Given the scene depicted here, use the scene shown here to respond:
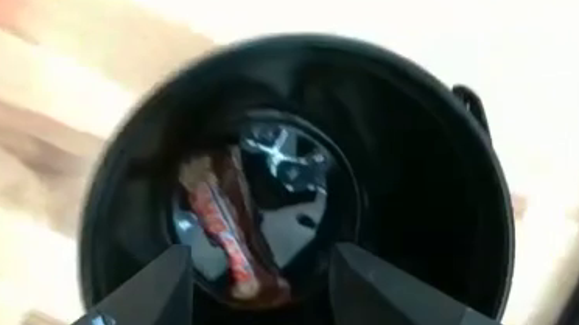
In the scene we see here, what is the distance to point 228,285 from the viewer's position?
0.261 metres

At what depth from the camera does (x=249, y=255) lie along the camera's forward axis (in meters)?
0.259

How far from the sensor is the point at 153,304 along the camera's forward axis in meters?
0.074

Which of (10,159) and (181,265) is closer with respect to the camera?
(181,265)

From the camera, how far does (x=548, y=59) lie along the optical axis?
11.97 inches

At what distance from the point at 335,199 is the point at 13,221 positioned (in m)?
0.175

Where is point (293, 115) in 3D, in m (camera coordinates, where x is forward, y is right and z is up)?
(0.266, 0.001, 0.024)

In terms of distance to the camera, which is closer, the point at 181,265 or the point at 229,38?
the point at 181,265

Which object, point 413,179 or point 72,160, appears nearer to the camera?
point 413,179

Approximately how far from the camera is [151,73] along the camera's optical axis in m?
0.269

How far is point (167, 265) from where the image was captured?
0.296 feet

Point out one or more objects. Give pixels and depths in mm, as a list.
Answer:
- reddish-brown candy bar (232, 232): 254 mm

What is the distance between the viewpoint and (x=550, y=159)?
30.7 centimetres

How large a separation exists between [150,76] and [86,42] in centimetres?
3.8

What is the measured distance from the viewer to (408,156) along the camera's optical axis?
0.723ft

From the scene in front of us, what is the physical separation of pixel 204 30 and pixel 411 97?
5.26 inches

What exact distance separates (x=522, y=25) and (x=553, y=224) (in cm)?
11.4

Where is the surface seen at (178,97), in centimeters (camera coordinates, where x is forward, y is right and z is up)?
(17.0, -3.8, 2.2)
